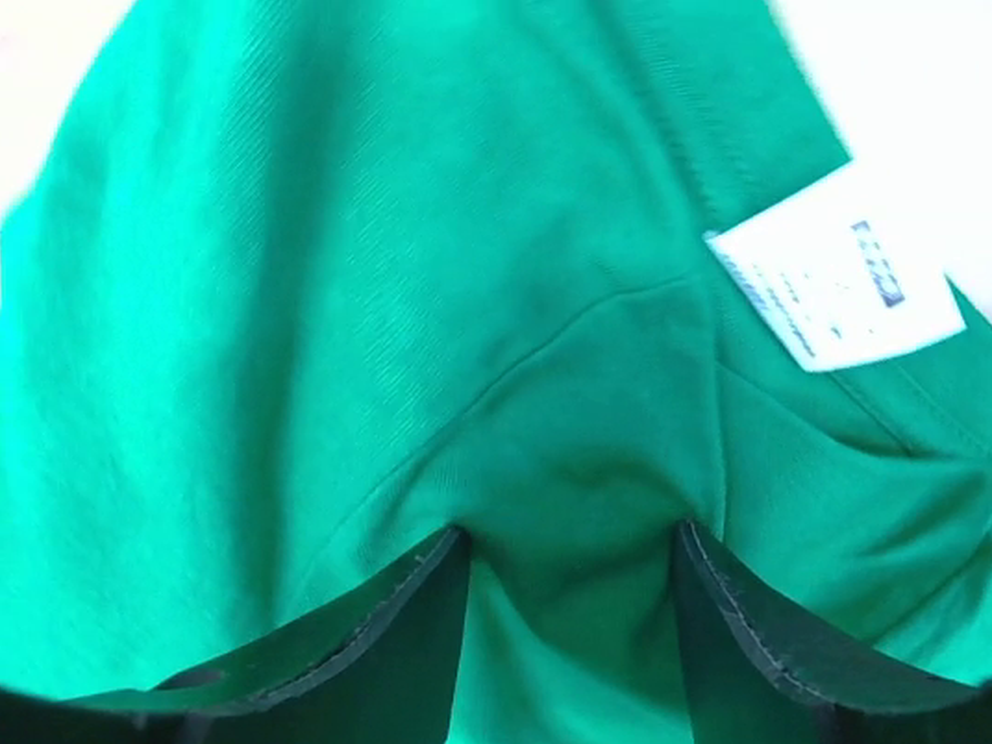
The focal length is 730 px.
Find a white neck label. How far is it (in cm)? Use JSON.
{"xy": [835, 265], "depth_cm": 12.7}
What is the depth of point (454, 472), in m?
0.140
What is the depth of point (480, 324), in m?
0.134
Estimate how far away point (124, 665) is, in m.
0.150
